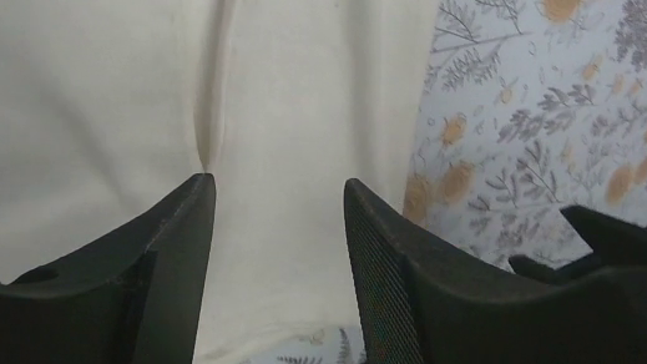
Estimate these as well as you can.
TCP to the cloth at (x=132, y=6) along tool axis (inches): 2.6
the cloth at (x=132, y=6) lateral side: left
